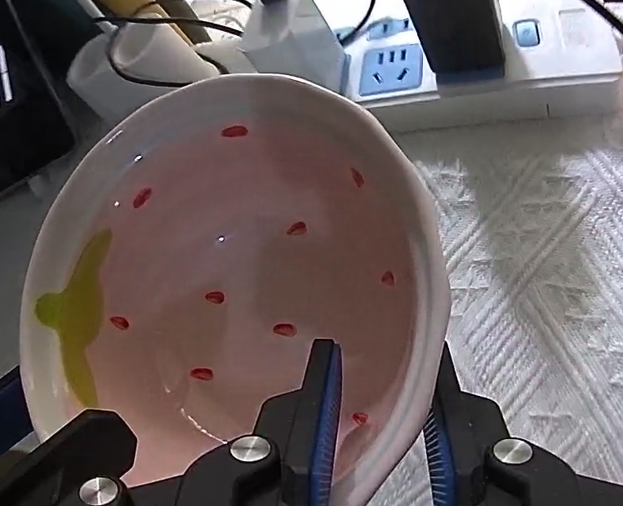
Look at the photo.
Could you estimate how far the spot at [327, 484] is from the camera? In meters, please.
The camera is 0.079 meters from the spot at [327, 484].
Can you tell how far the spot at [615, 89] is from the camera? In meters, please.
Somewhere near 0.195 meters.
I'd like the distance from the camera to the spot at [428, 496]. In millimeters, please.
187 millimeters from the camera.
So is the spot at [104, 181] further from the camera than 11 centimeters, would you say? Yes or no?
yes
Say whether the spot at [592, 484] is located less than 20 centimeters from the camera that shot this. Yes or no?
yes
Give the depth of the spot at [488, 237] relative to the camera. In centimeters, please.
I'd say 21.7 centimeters.
